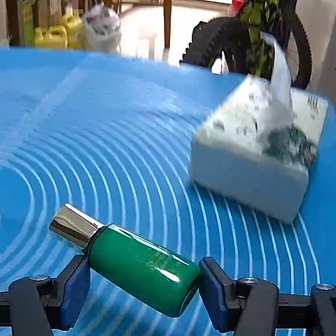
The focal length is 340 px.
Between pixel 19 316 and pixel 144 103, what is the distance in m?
0.322

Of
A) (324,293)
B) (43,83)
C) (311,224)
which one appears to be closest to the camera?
(324,293)

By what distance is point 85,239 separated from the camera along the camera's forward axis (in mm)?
136

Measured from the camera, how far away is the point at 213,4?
270.3 cm

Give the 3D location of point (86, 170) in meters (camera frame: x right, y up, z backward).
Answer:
(-0.067, -0.002, -0.278)

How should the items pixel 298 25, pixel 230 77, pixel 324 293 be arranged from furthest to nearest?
1. pixel 298 25
2. pixel 230 77
3. pixel 324 293

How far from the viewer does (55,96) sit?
0.375 m

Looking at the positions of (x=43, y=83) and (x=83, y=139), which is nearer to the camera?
(x=83, y=139)

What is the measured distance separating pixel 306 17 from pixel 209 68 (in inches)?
47.22

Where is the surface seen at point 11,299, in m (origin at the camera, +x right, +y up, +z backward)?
(-0.041, -0.034, -0.079)

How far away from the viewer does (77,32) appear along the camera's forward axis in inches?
59.64

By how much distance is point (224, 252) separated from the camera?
0.223 m

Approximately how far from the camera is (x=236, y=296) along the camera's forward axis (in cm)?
9.7

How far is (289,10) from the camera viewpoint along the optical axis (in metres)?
1.106

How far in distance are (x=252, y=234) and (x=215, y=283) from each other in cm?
14.0

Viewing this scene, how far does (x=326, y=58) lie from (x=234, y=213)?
1.166 m

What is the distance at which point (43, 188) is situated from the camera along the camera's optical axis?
257 mm

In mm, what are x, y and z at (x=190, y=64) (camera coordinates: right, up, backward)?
(36, 162, -524)

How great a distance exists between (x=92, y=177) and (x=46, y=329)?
0.209 meters

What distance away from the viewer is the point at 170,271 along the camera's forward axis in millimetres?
122

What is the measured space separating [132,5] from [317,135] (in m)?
2.319

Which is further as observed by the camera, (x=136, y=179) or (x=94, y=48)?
(x=94, y=48)

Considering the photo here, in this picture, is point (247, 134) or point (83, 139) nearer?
point (247, 134)
